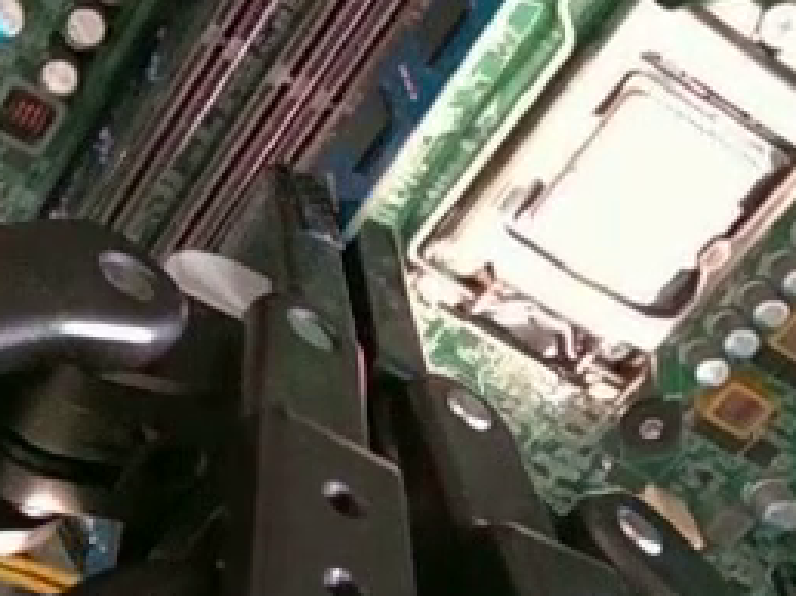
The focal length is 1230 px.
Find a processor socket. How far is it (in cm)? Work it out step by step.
Pixel: (661, 152)
Edges: (490, 329), (759, 40)
Apparent span = √((759 - 490)² + (329 - 40)²) = 395 px
Physical span ≈ 6.5 cm
Depth = focal length · physical span / apparent span = 1230 · 6.5 / 395 = 20.2 cm
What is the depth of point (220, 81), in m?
0.195
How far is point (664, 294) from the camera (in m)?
0.216
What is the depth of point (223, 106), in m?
0.197
